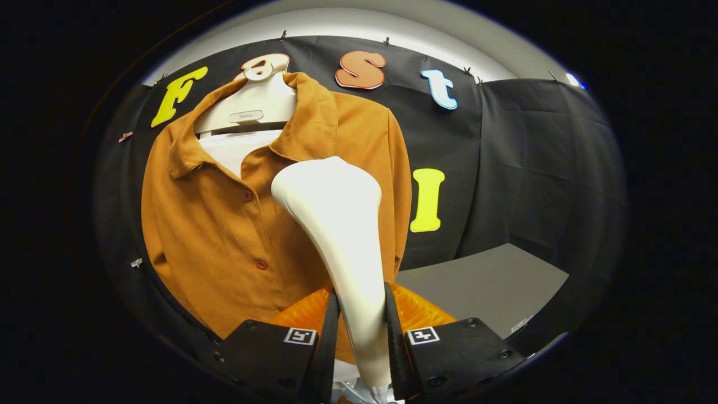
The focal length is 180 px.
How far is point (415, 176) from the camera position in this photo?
0.74 m

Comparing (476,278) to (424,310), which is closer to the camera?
(424,310)

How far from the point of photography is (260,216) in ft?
0.60

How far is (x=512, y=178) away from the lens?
2.331ft

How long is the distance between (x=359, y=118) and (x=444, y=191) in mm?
719

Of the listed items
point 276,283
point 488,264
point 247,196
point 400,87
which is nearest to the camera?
point 247,196

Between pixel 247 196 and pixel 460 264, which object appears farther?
pixel 460 264

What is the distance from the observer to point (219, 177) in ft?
0.50

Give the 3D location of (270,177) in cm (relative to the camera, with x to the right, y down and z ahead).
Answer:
(-10.0, -4.0, 17.7)

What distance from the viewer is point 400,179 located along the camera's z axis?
240 millimetres

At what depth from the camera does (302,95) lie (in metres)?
0.16

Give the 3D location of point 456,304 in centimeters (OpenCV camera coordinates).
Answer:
(18.8, 21.8, 28.7)

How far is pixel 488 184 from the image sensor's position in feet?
2.69

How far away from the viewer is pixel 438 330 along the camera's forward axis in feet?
0.20

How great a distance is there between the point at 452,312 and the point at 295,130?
1.355ft

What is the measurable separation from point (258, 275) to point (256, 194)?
0.12 metres

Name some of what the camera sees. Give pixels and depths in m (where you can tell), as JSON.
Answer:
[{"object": "shirt", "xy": [219, 235], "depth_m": 0.170}, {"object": "pale hanger", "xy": [252, 109]}, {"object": "buttons", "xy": [261, 264], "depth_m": 0.191}]

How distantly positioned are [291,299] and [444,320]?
209mm
